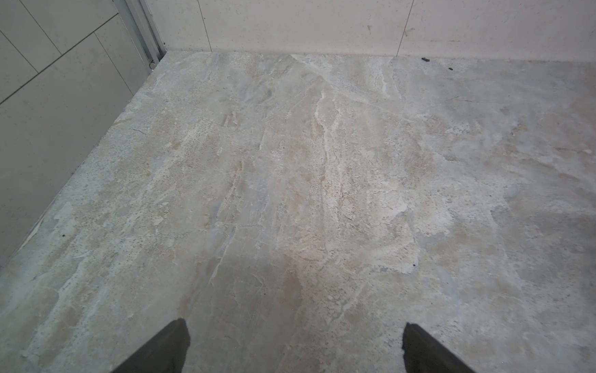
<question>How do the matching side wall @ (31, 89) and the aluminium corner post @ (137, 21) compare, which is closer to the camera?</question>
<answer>matching side wall</answer>
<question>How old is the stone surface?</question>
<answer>Can't tell from the photo.</answer>
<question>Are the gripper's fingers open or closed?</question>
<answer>Open, spread apart.</answer>
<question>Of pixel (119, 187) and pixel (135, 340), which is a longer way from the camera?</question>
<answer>pixel (119, 187)</answer>
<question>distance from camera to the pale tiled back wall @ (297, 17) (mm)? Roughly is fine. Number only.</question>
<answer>337</answer>
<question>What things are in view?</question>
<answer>A marbled grey-beige stone surface, pale panelled walls, a metal corner post, a few small dark specks and two dark gripper fingertips.</answer>
